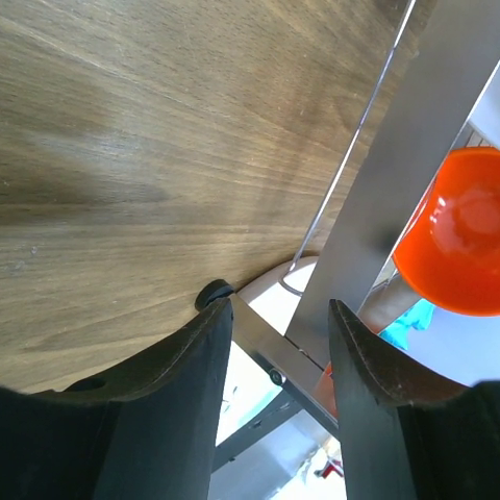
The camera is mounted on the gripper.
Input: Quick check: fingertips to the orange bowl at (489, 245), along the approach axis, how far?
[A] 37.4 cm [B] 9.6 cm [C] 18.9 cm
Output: B
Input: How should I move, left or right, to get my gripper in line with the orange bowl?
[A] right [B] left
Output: A
